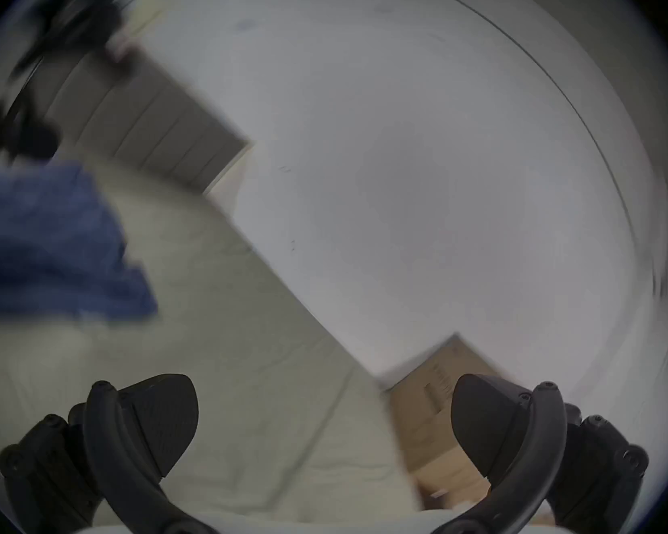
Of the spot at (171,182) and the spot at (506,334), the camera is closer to the spot at (171,182).
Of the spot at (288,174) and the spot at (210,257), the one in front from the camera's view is the spot at (210,257).
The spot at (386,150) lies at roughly 1057 millimetres from the camera.
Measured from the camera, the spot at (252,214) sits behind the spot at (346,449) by 668 millimetres.
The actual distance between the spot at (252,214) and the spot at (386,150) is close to 772 millimetres.
